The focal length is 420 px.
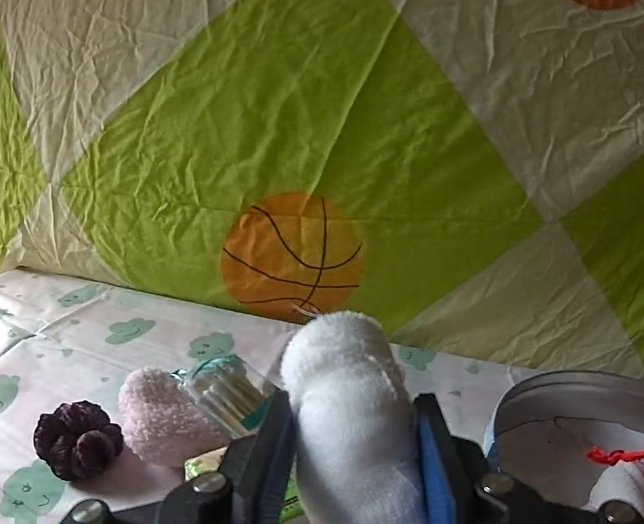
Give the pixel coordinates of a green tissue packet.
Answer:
(291, 499)

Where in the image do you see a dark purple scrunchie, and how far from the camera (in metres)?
[78, 439], 0.207 metres

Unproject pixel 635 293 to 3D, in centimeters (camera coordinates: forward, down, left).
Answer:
(37.9, 2.8, -36.1)

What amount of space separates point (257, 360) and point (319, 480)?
30.4 cm

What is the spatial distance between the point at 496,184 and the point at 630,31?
235mm

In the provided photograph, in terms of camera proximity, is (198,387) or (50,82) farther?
(50,82)

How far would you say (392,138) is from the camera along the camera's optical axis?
1.186ft

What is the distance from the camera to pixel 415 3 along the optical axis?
12.71 inches

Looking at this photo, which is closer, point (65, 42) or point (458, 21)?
point (458, 21)

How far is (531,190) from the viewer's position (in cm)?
35.7

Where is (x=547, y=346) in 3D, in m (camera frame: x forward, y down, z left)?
(0.421, 0.094, -0.260)

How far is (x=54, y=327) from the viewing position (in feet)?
1.24

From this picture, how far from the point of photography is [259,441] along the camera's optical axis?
92 mm

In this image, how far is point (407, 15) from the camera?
12.89 inches

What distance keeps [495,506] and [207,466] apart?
18.8 cm

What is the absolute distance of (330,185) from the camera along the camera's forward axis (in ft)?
1.26

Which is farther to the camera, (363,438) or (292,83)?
(292,83)

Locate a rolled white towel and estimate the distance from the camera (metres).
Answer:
(359, 448), 0.093 metres

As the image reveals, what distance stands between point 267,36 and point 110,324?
33.5 cm

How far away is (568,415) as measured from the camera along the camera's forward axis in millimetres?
300
